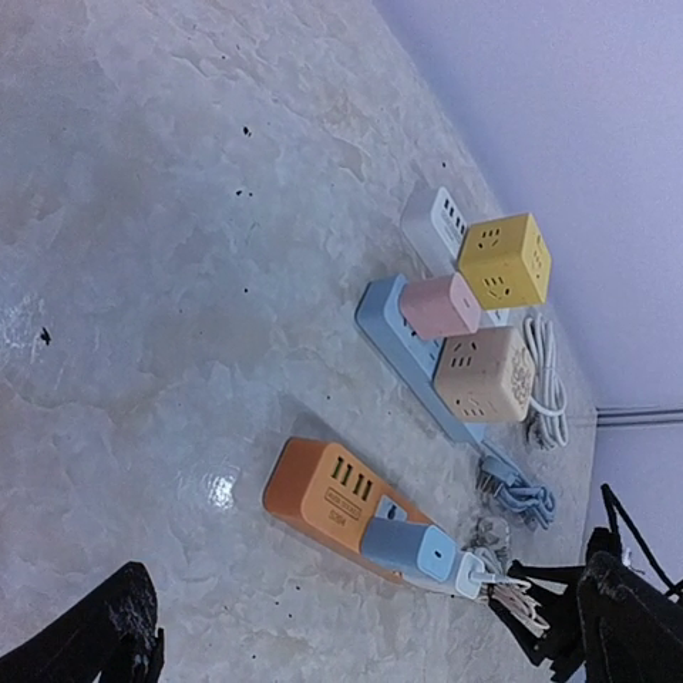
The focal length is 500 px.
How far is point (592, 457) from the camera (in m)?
0.88
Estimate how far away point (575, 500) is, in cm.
77.1
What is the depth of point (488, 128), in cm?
54.3
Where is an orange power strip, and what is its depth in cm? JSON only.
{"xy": [322, 491], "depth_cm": 26.5}
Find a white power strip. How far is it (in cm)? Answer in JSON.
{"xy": [433, 224], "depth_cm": 39.6}
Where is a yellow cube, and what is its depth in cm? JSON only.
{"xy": [505, 259], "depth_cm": 38.6}
